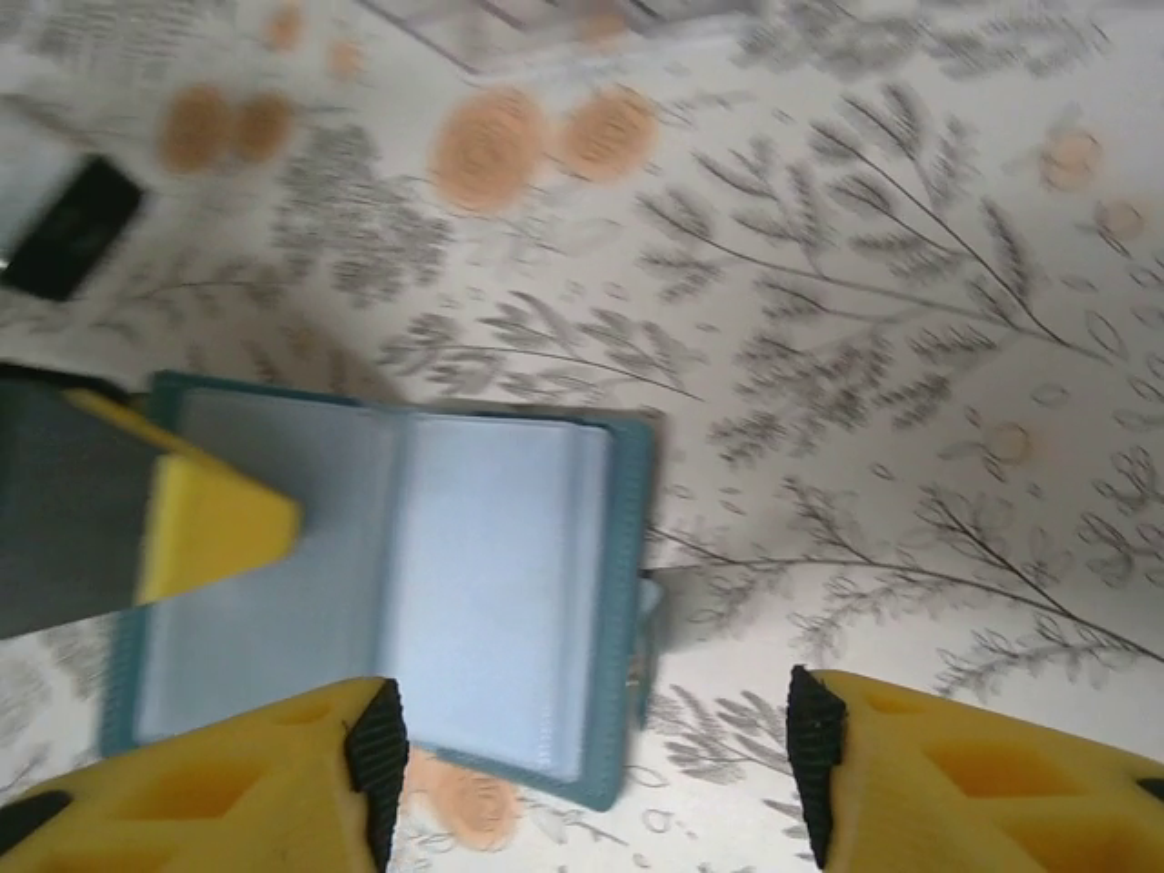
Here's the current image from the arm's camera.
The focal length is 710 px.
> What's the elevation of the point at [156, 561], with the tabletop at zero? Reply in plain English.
Its height is 7.6 cm.
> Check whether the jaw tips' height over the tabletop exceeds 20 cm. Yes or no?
No
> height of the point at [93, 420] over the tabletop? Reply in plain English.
It's 8.7 cm up.
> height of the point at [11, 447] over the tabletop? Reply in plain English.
It's 9.7 cm up.
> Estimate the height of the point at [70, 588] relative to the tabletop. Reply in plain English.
It's 8.7 cm up.
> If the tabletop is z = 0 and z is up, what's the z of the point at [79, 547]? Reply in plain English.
It's 8.7 cm up.
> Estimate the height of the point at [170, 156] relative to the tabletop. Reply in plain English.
It's 0.0 cm up.
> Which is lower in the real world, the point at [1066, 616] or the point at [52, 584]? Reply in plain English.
The point at [1066, 616] is lower.
